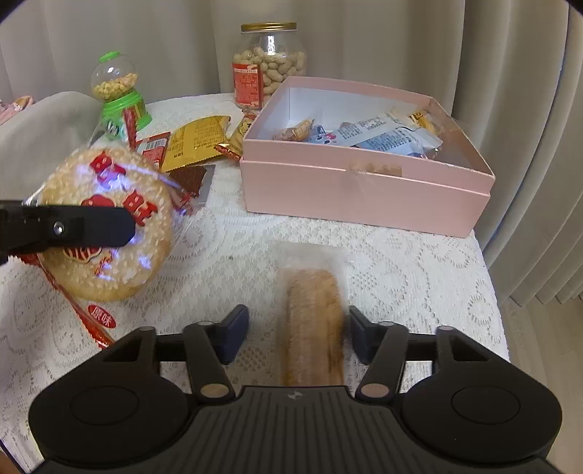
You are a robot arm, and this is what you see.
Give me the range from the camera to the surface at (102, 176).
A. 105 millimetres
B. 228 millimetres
A.
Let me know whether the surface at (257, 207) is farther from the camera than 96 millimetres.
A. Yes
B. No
A.
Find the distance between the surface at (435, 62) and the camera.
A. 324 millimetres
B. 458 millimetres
A.
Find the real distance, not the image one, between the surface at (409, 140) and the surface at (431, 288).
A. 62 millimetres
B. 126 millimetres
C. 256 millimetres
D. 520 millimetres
B.
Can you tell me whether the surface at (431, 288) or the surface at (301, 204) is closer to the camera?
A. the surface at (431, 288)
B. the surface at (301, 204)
A.
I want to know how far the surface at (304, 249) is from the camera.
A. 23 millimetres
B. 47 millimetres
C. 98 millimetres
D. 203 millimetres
D.
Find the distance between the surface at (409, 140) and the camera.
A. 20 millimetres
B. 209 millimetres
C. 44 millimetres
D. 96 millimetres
B.
